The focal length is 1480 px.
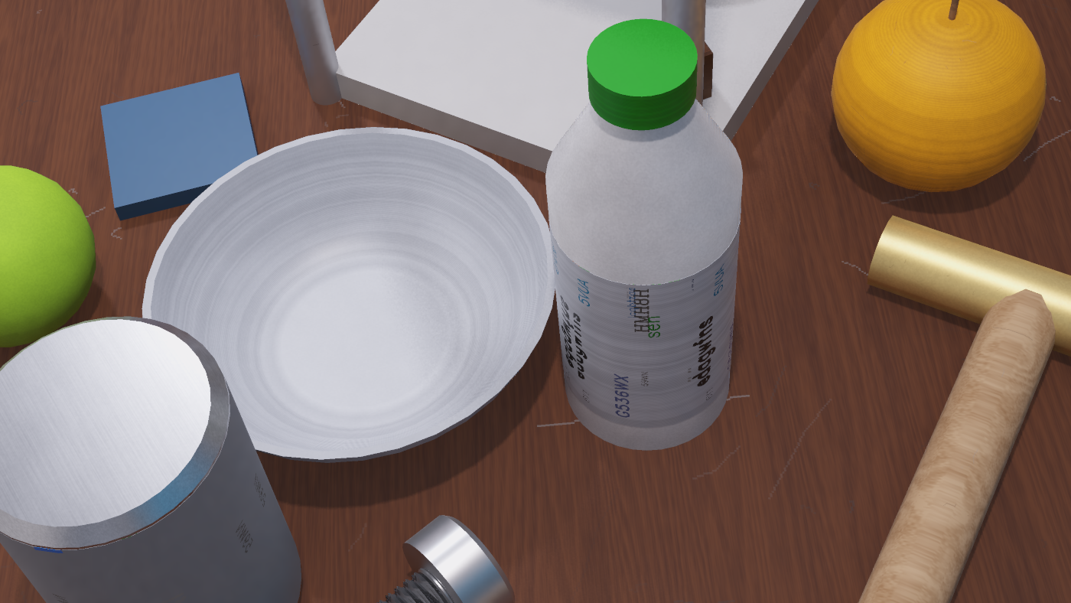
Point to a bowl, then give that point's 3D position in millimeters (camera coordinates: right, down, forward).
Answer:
(359,288), at (-66, -5, 555)

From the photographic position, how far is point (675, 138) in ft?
1.34

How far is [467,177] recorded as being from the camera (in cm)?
54.9

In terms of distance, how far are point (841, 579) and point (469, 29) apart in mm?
280

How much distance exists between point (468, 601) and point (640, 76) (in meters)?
0.17

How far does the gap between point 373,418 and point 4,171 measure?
16.0 centimetres

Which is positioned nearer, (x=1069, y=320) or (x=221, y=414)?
(x=221, y=414)

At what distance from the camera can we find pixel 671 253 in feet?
1.39

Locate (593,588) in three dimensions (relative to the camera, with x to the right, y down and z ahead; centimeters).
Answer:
(1.9, 9.3, 48.0)

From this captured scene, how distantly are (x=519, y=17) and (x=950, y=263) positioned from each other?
0.700 ft

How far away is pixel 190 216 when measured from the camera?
536mm

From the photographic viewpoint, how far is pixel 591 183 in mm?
419

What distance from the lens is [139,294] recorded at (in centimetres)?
56.6

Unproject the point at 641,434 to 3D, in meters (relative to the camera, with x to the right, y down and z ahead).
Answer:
(0.036, 0.045, 0.501)

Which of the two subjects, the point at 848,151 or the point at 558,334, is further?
the point at 848,151

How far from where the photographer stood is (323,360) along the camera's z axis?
1.760ft

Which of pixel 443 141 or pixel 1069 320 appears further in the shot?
pixel 443 141

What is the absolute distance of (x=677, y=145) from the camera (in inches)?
16.14
